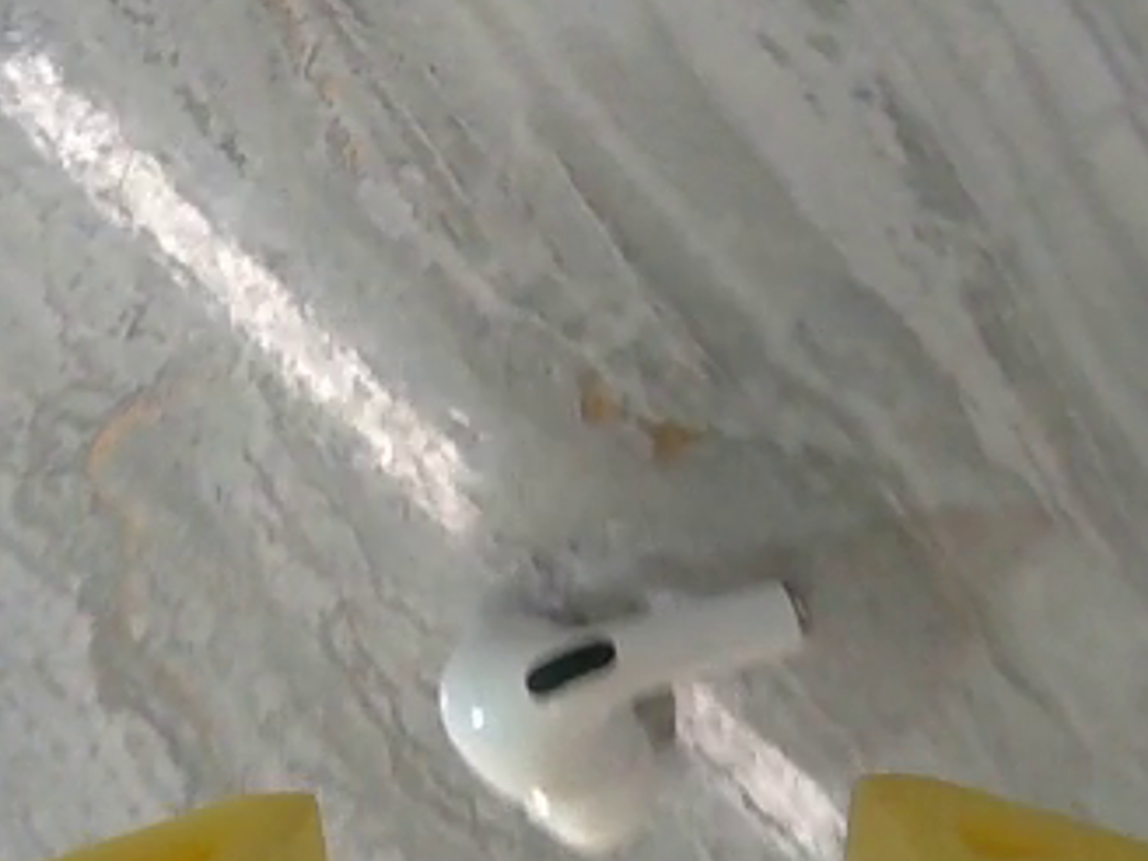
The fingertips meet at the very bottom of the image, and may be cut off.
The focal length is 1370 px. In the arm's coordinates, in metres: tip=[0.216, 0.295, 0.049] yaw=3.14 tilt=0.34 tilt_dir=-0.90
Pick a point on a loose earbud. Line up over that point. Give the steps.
Loose earbud: at (586, 701)
Where the gripper would land: (658, 668)
Error right in the image ≈ -0.006 m
Error up in the image ≈ -0.002 m
Image right, in the arm's axes = (cos(yaw), sin(yaw)) = (cos(3.14), sin(3.14)) = (-1.000, 0.002)
Image up, in the arm's axes = (-sin(yaw), cos(yaw)) = (-0.002, -1.000)
Move = error right × image right + error up × image up = -0.006 × (-1.000, 0.002) + (-0.002) × (-0.002, -1.000) = (0.006, 0.002) m
Goal = tip + move = (0.216, 0.295) + (0.006, 0.002) = (0.222, 0.297) m
Length of the move = √(0.006² + 0.002²) = 0.006 m
Already lined up (within 0.02 m)? 0.006 < 0.02, so yes
